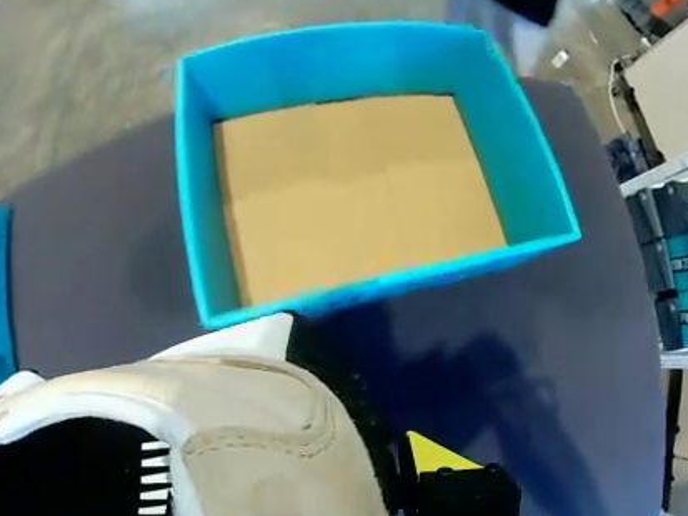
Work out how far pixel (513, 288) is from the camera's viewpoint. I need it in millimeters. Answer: Approximately 434 millimeters.
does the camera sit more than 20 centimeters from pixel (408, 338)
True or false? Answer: True.
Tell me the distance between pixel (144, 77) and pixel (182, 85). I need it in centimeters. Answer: Approximately 150.1 centimeters.
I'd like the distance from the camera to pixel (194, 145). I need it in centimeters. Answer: Approximately 32.2 centimeters.
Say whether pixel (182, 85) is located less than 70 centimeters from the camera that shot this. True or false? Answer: True.
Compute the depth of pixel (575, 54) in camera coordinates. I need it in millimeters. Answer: Approximately 1693 millimeters.
